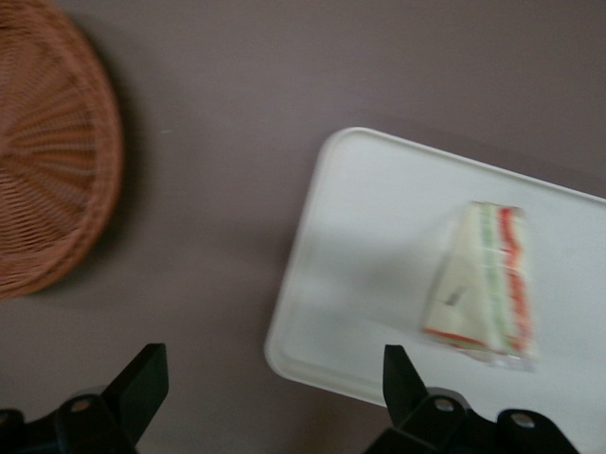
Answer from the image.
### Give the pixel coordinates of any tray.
369,246

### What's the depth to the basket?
36 cm

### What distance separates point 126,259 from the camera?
38 cm

